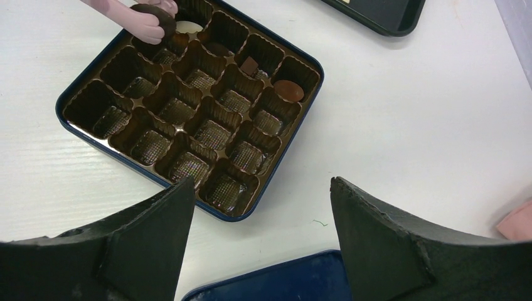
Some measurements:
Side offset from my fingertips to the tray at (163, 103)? It comes to 102 mm to the left.
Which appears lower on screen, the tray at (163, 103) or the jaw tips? In the image, the jaw tips appear lower than the tray at (163, 103).
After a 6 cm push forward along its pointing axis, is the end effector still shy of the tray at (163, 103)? yep
